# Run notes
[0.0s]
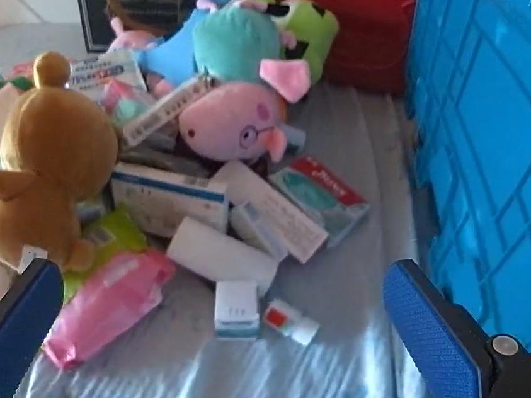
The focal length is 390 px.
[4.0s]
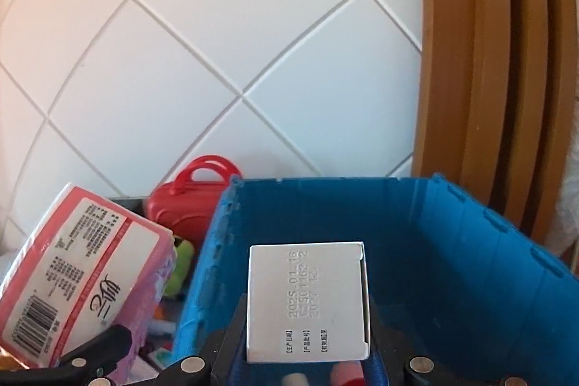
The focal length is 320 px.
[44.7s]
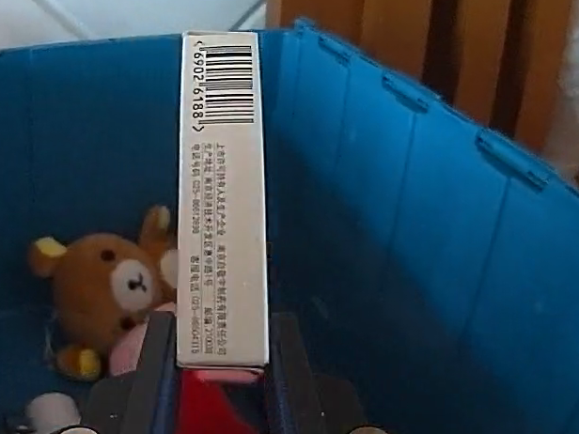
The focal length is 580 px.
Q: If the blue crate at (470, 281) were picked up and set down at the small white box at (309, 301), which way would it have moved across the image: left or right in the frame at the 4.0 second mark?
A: left
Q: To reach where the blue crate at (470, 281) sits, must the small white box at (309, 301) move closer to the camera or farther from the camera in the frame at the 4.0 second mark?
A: farther
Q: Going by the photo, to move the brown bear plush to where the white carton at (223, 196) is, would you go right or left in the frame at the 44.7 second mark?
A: right
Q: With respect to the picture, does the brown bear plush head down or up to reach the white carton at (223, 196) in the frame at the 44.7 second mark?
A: up
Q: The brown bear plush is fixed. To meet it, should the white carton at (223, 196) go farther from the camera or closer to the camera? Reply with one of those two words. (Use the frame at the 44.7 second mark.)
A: farther
